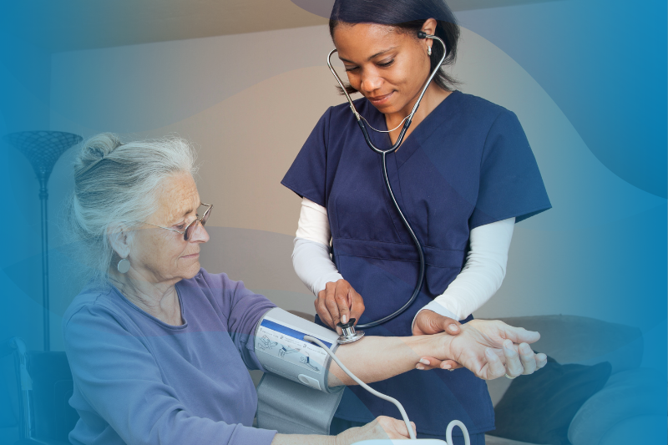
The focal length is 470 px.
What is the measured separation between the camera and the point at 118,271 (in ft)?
2.34

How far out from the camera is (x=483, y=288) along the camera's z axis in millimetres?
646

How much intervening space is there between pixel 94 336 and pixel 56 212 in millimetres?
175

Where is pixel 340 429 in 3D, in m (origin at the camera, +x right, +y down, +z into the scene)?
(0.01, 0.35, 0.80)

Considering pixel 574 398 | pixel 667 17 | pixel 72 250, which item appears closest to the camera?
pixel 667 17

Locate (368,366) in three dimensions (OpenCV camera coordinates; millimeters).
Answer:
(54, 224, 729)

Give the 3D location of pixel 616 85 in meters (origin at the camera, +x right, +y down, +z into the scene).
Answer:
(0.29, -0.14, 0.48)

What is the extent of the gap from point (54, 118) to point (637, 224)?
2.36 feet

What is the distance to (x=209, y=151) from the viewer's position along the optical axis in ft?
2.39

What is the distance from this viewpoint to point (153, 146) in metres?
0.70

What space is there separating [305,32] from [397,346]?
1.62ft

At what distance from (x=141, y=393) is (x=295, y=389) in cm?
28

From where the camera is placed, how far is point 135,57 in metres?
0.64

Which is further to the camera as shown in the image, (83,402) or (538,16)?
(83,402)

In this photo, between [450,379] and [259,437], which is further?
[450,379]

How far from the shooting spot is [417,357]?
26.6 inches

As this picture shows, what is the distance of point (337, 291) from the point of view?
0.69 meters

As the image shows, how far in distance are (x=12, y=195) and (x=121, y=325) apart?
0.23 m

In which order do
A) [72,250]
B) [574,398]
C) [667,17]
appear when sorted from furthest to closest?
1. [72,250]
2. [574,398]
3. [667,17]

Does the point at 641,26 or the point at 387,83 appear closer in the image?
the point at 641,26

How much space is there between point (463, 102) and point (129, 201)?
52 cm

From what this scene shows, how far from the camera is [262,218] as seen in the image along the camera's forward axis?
0.81 m

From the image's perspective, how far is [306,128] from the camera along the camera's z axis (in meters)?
0.85
